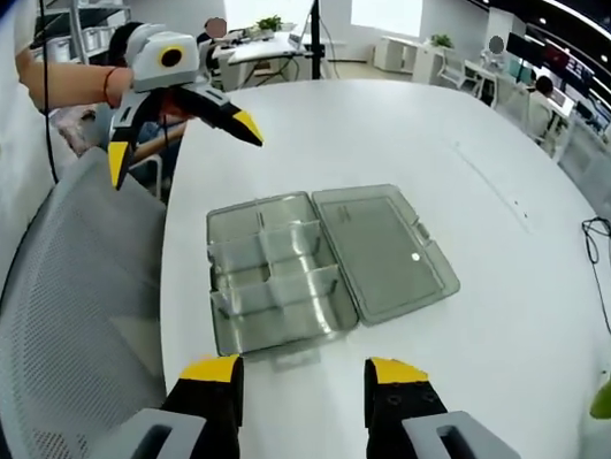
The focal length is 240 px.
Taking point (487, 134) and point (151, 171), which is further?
point (151, 171)

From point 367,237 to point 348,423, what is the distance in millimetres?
186

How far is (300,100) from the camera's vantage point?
58.1 cm

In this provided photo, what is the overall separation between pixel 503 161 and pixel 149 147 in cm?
113.2

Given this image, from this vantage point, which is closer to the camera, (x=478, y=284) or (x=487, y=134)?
(x=478, y=284)

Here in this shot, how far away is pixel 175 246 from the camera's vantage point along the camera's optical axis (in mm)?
280

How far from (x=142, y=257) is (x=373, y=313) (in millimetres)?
291

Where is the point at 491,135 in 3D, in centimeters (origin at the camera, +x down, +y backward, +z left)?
(-30.2, -53.7, -55.8)

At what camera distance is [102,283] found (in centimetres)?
20.2

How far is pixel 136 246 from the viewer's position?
0.883 ft

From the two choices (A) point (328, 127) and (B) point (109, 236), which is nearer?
(B) point (109, 236)

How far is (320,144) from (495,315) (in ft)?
1.264

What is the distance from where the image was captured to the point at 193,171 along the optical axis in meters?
0.384

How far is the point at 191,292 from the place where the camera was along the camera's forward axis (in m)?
0.239

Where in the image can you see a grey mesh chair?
(68,343)

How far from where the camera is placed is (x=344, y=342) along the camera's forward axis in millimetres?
206

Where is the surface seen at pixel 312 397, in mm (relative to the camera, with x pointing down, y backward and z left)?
(143, -173, -6)

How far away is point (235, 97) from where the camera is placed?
63.5 centimetres
